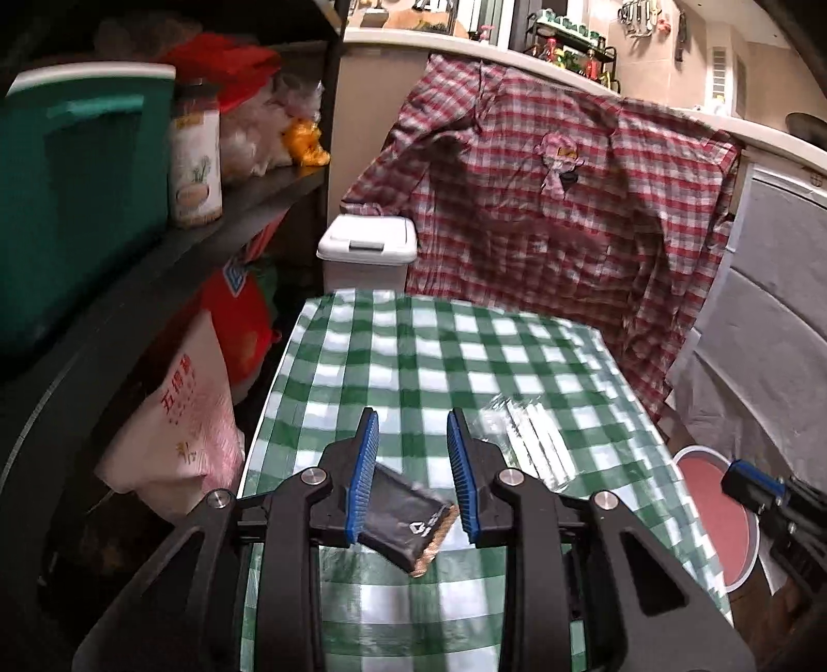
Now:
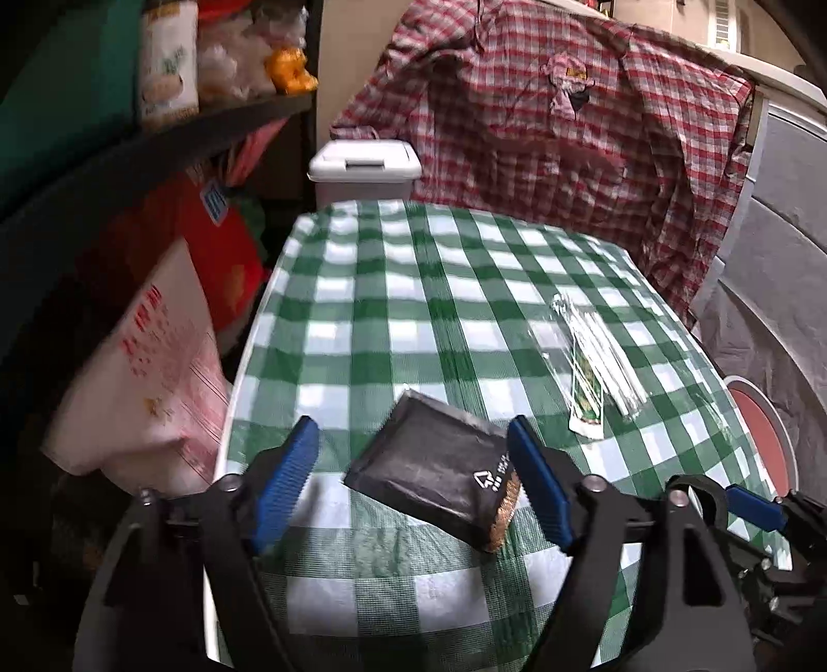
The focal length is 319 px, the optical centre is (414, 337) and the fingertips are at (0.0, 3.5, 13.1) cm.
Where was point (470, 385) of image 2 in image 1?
[420, 461]
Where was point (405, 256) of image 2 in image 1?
[388, 348]
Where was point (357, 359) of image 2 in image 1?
[340, 434]
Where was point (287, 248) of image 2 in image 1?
[294, 334]
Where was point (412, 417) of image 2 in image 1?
[372, 480]
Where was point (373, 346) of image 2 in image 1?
[352, 425]
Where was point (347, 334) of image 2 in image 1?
[334, 414]
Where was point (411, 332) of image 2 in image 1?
[383, 416]
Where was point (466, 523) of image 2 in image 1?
[401, 555]
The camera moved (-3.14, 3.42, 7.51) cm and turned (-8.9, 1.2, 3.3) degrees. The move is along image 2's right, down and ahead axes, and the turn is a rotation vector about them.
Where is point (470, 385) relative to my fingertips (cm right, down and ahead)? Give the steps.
In image 1: (420, 461)
Lens distortion: small
Without the rotation = (420, 461) rotated by (8.9, -1.2, -3.3) degrees = (419, 406)
Parallax in x = 419 - 470 = -51 px
Pixels from centre = 419 - 414 = 5 px
Depth = (focal length × move right - pixels from centre × move ahead) / parallax = (319 × (-3.14) - 5 × 7.51) / (-51) = (-1001.66 - 37.55) / (-51) = -1039.21 / (-51) = 20.4 cm
Right of the camera = (x - centre x) × depth / focal length = (470 - 414) × 20.4 / 319 = 3.6 cm
Down from the camera = (y - centre y) × depth / focal length = (385 - 337) × 20.4 / 319 = 3.1 cm
Offset = (right, down, depth) - fingertips = (3.6, 3.1, 20.4) - (0.0, 3.5, 13.1) = (3.6, -0.4, 7.3) cm
Between the fingers? no
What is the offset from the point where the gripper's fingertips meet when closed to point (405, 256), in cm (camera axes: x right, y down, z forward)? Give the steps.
In image 1: (388, 348)
Lens distortion: small
Without the rotation = (388, 348) rotated by (8.9, -1.2, -3.3) degrees = (380, 300)
Parallax in y = 300 - 256 = 44 px
Pixels from centre = 300 - 337 = -37 px
Depth = (focal length × move down - pixels from centre × move ahead) / parallax = (319 × 3.42 - (-37) × 7.51) / 44 = (1090.98 - (-277.87)) / 44 = 1368.85 / 44 = 31.1 cm
Right of the camera ≈ -0.9 cm
Down from the camera ≈ -8.1 cm
Offset = (right, down, depth) - fingertips = (-0.9, -8.1, 31.1) - (0.0, 3.5, 13.1) = (-0.9, -11.6, 18.0) cm
Between the fingers? no
